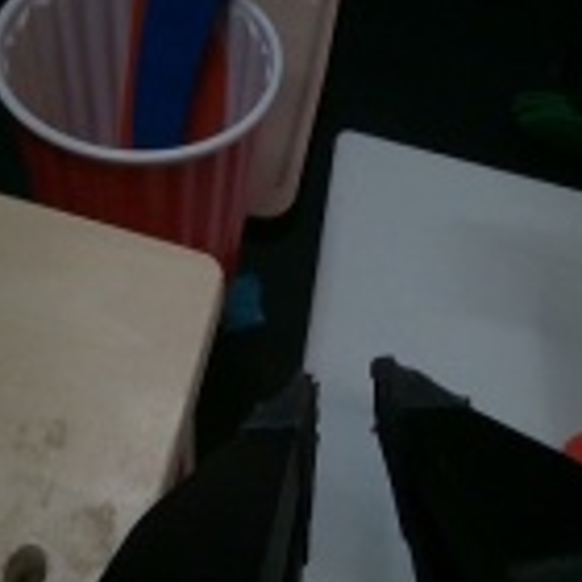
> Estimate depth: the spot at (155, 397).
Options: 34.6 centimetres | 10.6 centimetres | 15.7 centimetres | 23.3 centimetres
15.7 centimetres
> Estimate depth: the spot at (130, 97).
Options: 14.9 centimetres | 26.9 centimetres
26.9 centimetres
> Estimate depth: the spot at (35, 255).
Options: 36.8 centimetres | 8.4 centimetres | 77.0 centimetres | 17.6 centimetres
17.6 centimetres
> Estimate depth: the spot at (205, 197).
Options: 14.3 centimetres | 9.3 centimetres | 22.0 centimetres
22.0 centimetres
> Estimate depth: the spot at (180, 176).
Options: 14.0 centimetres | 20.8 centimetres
20.8 centimetres
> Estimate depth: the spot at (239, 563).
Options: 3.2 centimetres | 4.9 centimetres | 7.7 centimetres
7.7 centimetres
